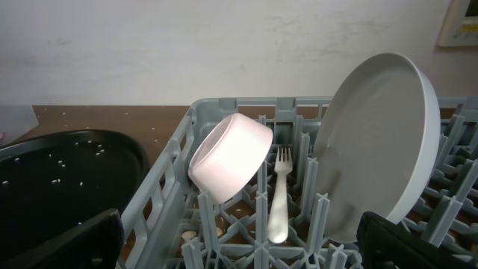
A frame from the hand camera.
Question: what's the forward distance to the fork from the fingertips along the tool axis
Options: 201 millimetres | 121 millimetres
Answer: 121 millimetres

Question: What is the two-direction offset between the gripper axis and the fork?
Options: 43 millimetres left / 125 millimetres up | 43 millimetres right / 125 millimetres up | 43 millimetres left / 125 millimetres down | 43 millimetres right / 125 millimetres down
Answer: 43 millimetres right / 125 millimetres down

